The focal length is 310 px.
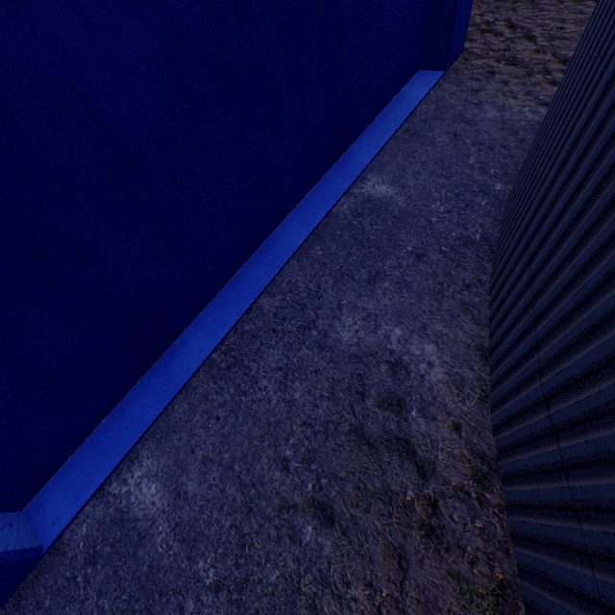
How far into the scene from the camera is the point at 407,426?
2.83 metres

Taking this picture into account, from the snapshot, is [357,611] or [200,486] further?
[200,486]

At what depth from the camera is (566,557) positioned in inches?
65.6

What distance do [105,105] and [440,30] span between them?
245 inches

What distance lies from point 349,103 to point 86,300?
4430 millimetres

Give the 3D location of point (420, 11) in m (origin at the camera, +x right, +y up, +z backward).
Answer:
(1.93, 5.08, -5.27)

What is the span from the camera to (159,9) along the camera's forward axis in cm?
223

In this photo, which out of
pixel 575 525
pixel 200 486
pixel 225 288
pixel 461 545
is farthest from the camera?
pixel 225 288

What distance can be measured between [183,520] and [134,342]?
69.1 inches

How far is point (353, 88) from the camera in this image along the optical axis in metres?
4.59

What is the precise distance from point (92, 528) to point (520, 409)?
149 inches

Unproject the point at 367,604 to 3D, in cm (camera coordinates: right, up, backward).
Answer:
(44, -218, -225)

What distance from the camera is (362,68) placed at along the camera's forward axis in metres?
4.58

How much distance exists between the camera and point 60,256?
7.72ft

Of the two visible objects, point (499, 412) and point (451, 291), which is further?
point (451, 291)

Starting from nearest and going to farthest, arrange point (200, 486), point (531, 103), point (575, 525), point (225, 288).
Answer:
point (575, 525) < point (200, 486) < point (225, 288) < point (531, 103)

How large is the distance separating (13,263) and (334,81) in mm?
4192

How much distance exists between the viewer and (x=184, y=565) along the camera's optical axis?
256 cm

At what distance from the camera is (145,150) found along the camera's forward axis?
2.55 metres

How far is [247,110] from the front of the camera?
3.21 m

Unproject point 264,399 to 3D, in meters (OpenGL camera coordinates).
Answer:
(-0.44, -0.95, -3.19)

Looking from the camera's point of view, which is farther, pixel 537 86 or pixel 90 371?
pixel 537 86

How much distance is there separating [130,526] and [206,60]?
13.7ft
